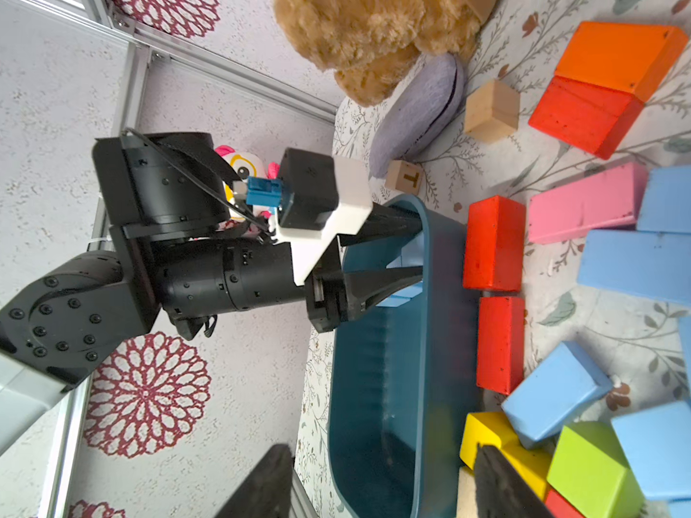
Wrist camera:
Operator: How far ahead of the fingertips is the green cube seen at (591,476), measured along the gripper's pointing direction? [centimetres] A rough figure will do. Tell me briefly.
Robot: About 3 centimetres along the axis.
Operator: camera to the red-orange block seen at (494,245) distance pls
[centimetres] A rough figure will do. Tell me briefly.
Robot: Somewhere near 22 centimetres.
Operator: left/right distance from the fingertips to the green cube seen at (591,476)
[centimetres] A rough figure will do. Tell me briefly.
Robot: About 10 centimetres right.
Operator: In gripper coordinates, how is the light-blue block seen at (687,269) offset from the fingertips? [centimetres] A rough figure will do. Reply in plain English.
Robot: 13 centimetres right, 3 centimetres up and 7 centimetres forward, relative to the hand.
Operator: Tell me which way, left or right, the TCP should go for the red-orange block seen at (494,245). Answer in a sentence.
Robot: That's right.
